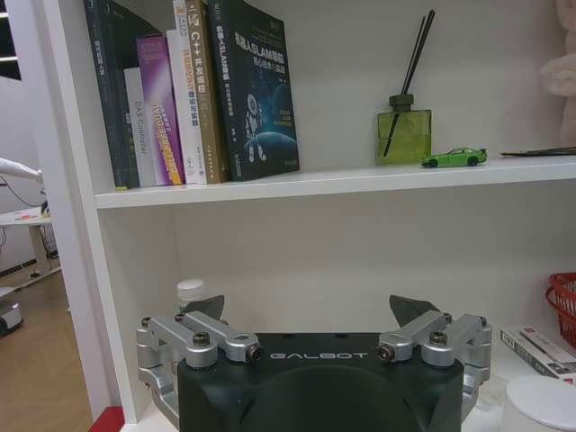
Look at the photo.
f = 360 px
Operator: how far apart the spot at [153, 79] and the spot at [24, 234]
Report lengths in cm. Format: JSON
Robot: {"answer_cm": 453.5}
Operator: From where this photo was taken, how far away is the spot at [524, 359]? Report lengths in cm. Format: JSON
Robot: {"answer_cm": 60.2}
Operator: Range to the spot at [172, 104]? Report lengths in cm. Format: JSON
Robot: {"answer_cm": 49.2}
Operator: How far from the camera would you say the spot at [24, 234] is? Report lengths in cm. Format: JSON
Robot: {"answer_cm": 400.8}
Operator: Which of these two is further from the camera: the spot at [536, 91], the spot at [153, 79]? Format: JSON
Robot: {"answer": "spot at [536, 91]"}
